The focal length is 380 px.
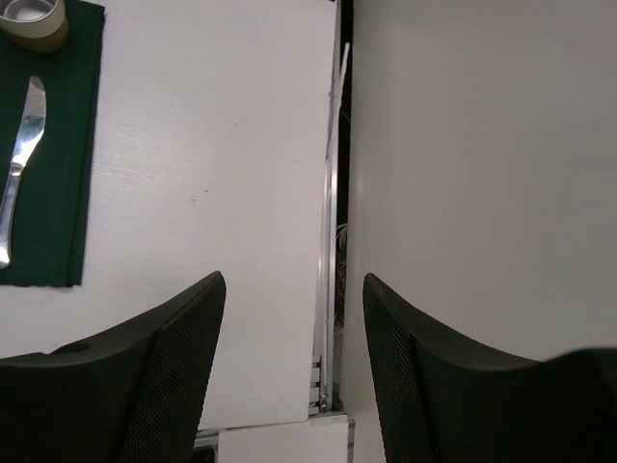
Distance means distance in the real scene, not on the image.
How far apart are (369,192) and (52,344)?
46.5 cm

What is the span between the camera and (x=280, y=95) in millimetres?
568

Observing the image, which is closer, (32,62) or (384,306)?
(384,306)

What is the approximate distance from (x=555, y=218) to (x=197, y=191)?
411 mm

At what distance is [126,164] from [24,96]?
12.8 cm

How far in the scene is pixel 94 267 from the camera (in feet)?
1.49

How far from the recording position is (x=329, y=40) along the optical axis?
61.0 cm

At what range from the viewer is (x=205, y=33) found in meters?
0.53

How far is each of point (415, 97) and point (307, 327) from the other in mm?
356

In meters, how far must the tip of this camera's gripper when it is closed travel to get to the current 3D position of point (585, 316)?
0.28

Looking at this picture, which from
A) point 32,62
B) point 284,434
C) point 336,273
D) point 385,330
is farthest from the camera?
point 336,273

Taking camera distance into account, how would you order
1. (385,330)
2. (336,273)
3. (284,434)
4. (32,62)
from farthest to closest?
(336,273)
(284,434)
(32,62)
(385,330)

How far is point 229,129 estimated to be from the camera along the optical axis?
1.748ft

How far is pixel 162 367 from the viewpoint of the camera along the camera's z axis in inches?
3.36

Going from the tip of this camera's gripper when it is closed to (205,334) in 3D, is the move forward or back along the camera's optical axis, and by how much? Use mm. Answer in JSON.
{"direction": "back", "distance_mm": 29}

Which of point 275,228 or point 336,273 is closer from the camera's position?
point 275,228

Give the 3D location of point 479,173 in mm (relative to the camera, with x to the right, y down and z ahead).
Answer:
(181, -68, 398)

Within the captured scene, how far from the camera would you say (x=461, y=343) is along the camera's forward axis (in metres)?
0.08

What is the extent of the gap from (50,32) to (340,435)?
64.2 centimetres

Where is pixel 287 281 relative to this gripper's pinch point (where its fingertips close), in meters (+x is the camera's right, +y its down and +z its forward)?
(-0.025, 0.048, 0.404)

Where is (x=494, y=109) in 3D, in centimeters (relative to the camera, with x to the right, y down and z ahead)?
(19.1, -13.2, 38.7)

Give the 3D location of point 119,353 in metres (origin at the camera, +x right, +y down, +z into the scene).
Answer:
(-0.035, 0.021, 0.069)

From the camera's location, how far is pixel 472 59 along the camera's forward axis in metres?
0.42

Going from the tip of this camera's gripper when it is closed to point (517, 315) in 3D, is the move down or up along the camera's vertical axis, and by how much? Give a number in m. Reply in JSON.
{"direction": "down", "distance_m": 0.057}

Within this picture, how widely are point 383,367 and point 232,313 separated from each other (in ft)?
1.42

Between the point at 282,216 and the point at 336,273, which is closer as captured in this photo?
the point at 282,216

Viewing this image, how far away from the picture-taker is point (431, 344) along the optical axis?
3.08 inches
